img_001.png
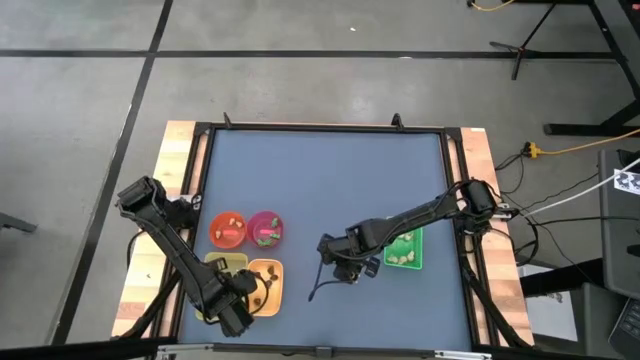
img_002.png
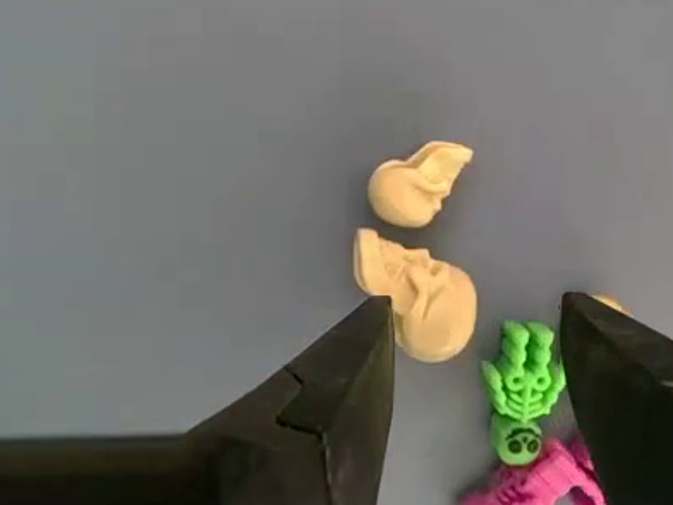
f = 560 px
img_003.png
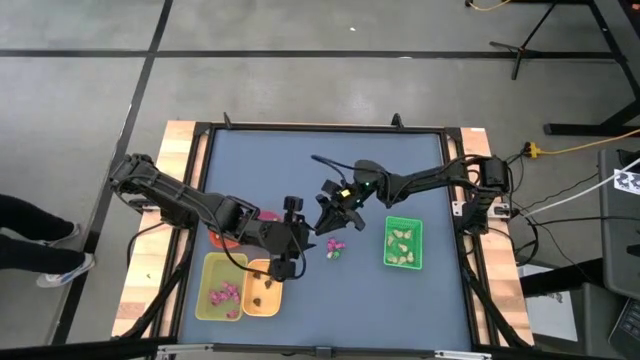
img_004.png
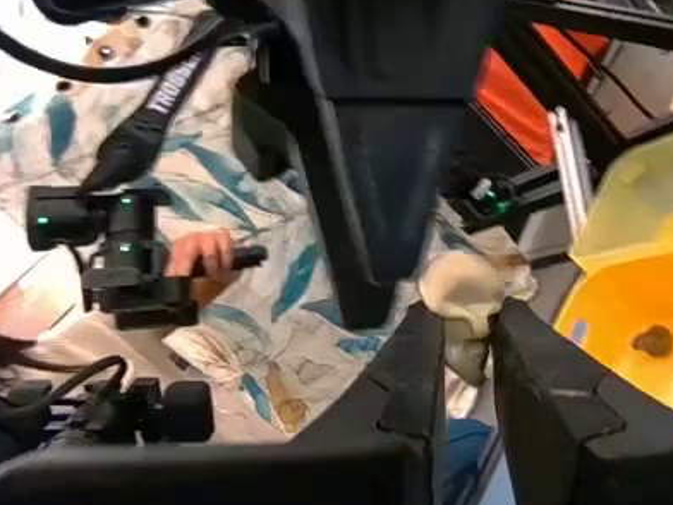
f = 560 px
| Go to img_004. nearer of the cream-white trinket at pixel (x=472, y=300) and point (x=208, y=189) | The cream-white trinket at pixel (x=472, y=300) |
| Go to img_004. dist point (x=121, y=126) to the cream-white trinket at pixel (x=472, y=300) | 69.1 centimeters |
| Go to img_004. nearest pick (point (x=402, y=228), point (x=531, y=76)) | Point (x=402, y=228) |
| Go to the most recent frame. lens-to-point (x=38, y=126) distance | 188.5 centimeters |
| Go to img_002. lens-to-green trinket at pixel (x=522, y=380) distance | 13.2 centimeters |
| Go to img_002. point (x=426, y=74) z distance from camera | 12.8 centimeters |
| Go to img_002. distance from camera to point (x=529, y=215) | 13.5 centimeters |
